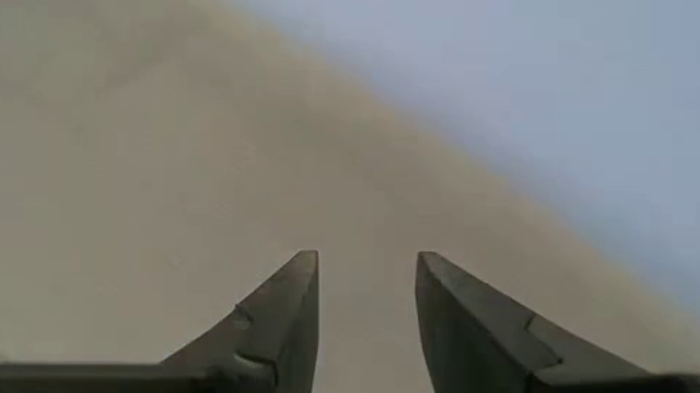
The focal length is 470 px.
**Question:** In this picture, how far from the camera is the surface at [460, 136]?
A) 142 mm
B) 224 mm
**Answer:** B) 224 mm

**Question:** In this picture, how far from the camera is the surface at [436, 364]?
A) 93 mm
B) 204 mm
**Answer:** A) 93 mm

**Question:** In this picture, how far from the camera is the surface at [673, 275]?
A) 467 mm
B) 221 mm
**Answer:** B) 221 mm

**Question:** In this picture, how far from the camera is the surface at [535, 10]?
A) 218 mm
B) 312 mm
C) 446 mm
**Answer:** A) 218 mm

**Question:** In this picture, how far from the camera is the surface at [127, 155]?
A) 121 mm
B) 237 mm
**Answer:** B) 237 mm

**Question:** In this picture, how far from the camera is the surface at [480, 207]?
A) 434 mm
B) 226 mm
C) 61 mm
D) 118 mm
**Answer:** B) 226 mm

